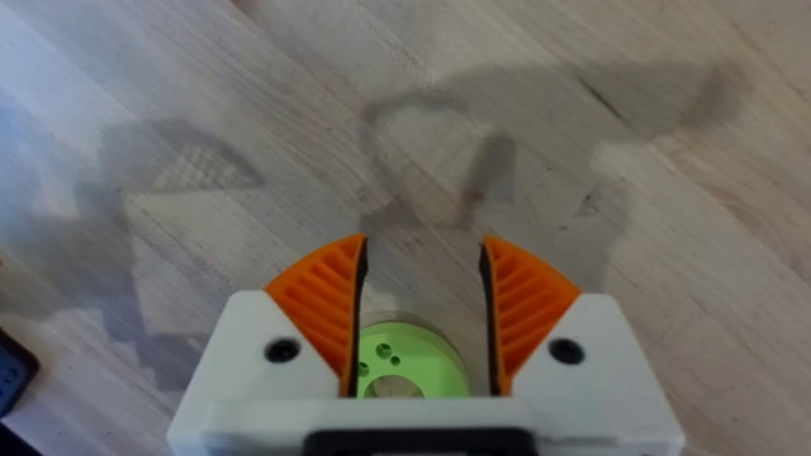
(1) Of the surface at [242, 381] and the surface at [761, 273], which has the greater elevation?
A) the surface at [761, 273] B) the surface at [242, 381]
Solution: B)
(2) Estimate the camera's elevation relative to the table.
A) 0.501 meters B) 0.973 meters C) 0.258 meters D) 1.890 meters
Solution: C)
